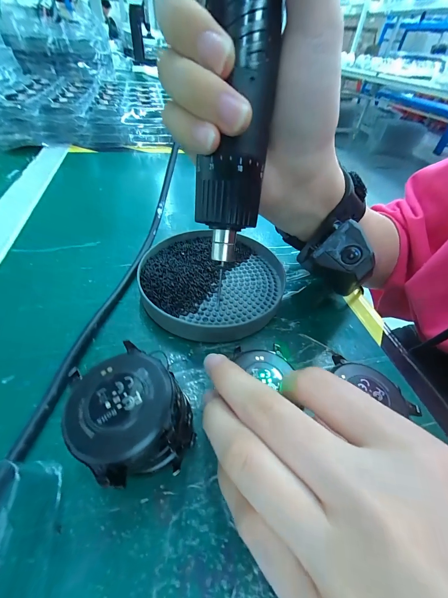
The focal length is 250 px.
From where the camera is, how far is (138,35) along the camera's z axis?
1.314m

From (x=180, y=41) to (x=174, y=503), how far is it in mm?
195

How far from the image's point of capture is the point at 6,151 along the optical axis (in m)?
0.411

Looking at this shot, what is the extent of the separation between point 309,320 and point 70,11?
1955 mm

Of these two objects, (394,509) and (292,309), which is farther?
(292,309)

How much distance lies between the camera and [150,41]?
4.423 feet

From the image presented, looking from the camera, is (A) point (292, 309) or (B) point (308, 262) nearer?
(B) point (308, 262)

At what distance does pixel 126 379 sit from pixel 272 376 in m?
0.081

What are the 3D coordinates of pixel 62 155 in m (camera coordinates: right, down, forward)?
(-0.257, -0.228, 0.398)

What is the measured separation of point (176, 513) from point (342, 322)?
16.1 cm

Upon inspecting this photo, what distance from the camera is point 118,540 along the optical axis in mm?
103

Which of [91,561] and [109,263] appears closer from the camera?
[91,561]

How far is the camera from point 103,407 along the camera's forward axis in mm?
101

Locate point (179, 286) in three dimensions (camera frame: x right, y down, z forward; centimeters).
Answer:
(-3.3, -1.0, 18.8)

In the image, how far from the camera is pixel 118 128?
42.0cm

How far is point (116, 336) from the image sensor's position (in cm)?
17.1

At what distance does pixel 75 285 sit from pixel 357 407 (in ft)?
0.681

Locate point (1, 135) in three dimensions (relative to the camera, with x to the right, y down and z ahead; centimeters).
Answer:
(-35.4, -26.0, 39.8)

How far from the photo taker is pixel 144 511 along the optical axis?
110 millimetres

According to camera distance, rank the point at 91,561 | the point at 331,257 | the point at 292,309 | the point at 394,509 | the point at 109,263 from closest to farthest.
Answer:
1. the point at 394,509
2. the point at 91,561
3. the point at 331,257
4. the point at 292,309
5. the point at 109,263

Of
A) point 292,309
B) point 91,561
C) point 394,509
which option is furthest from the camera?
point 292,309

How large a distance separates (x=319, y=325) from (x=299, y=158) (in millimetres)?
117

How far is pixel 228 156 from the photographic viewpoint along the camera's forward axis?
11.1 cm
